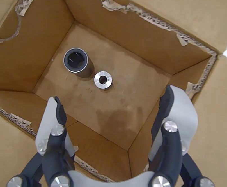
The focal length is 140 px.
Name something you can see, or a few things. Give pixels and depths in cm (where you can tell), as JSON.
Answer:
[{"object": "small silver ring", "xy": [102, 81]}, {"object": "dark metal cylinder", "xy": [76, 63], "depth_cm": 29.5}]

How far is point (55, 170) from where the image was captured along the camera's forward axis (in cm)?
6.5

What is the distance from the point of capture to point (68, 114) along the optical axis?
33.4 cm

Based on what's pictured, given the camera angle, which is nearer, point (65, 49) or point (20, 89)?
point (20, 89)

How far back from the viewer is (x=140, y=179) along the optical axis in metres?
0.060

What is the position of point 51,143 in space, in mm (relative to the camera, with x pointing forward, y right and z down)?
(80, -38, 30)

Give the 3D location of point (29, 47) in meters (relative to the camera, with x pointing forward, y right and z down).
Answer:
(0.262, -0.167, -0.090)

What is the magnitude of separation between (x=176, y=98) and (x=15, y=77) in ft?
1.003

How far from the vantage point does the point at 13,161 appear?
0.182 m

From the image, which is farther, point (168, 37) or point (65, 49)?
point (65, 49)

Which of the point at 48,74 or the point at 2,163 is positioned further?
the point at 48,74

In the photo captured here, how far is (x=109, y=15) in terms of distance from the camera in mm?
234

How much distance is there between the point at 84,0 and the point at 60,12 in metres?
0.084

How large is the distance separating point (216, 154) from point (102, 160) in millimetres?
168

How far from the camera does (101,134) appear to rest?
327mm

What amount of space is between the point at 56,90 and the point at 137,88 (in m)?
0.201

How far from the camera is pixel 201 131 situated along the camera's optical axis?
0.171 meters

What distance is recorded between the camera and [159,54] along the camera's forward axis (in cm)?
26.7
